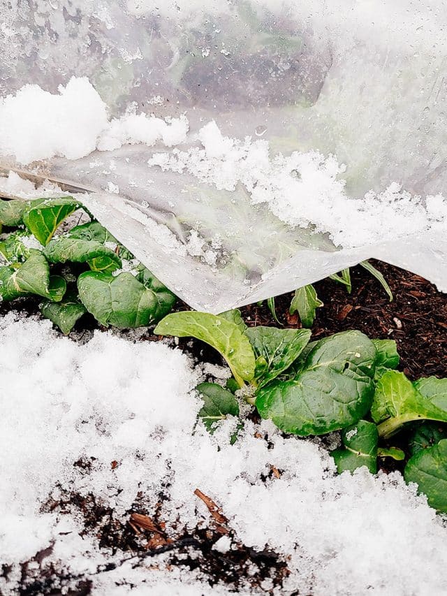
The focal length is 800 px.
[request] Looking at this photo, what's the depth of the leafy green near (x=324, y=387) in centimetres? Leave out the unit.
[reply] 64.6
